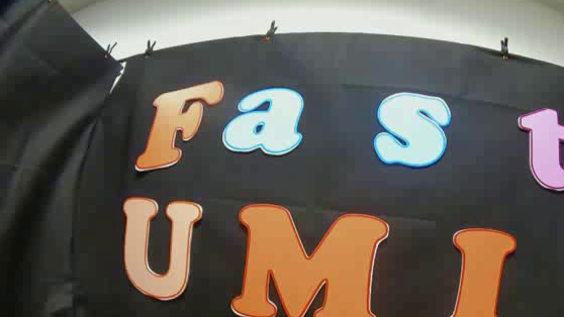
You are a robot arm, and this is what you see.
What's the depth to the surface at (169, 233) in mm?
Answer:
960 millimetres
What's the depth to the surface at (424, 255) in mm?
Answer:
732 millimetres
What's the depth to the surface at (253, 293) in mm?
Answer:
805 millimetres
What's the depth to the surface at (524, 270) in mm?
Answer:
641 millimetres
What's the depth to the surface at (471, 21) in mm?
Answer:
1231 millimetres
